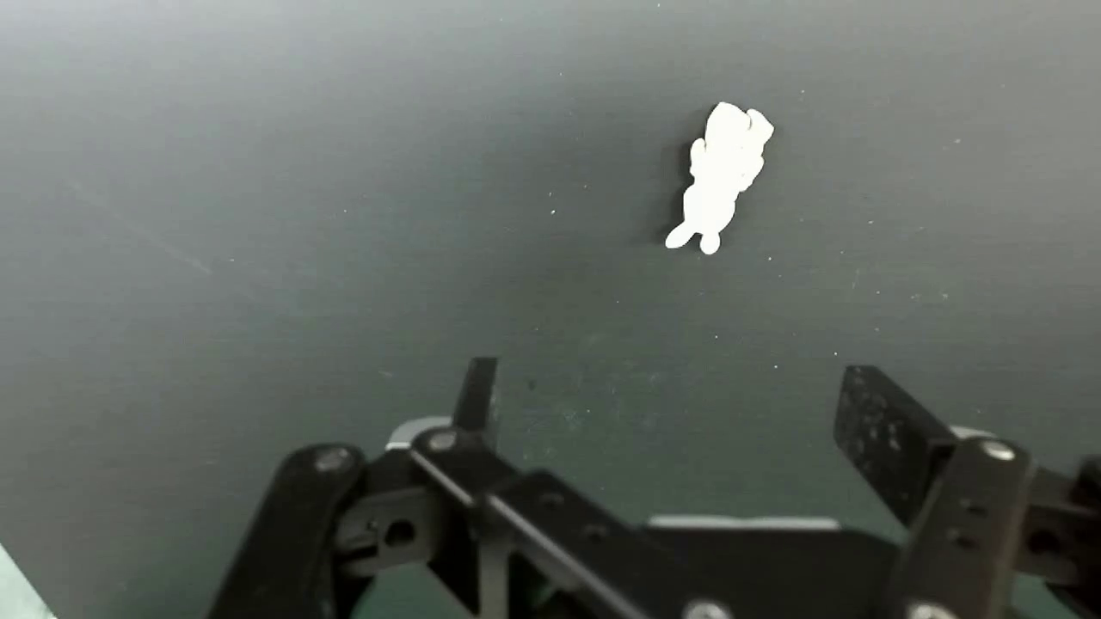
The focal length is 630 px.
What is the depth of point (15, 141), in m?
0.423
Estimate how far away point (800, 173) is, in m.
0.421
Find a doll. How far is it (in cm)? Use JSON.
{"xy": [717, 176], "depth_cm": 40.5}
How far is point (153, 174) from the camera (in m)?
0.432
